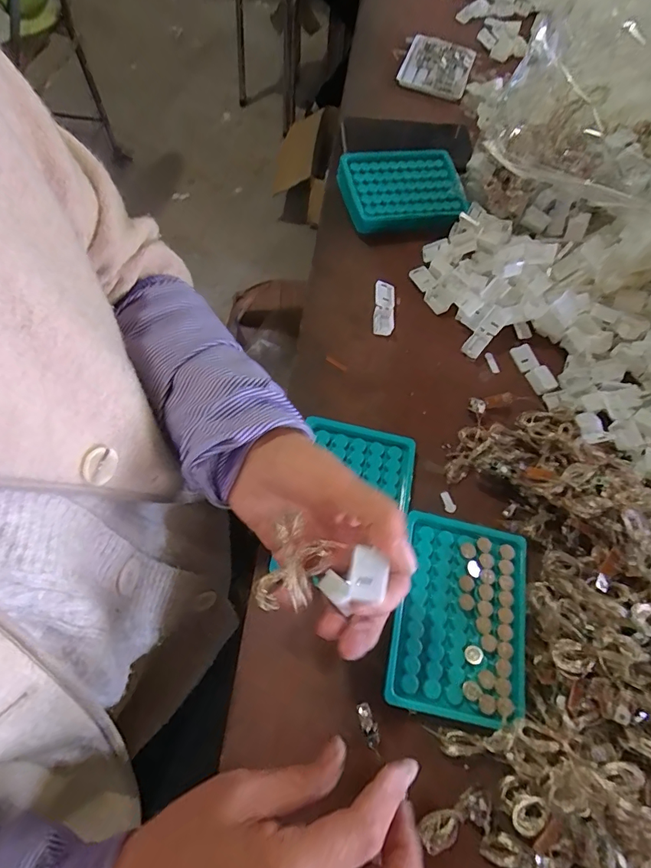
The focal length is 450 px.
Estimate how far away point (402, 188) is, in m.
0.49
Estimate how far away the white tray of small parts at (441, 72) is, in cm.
64.9
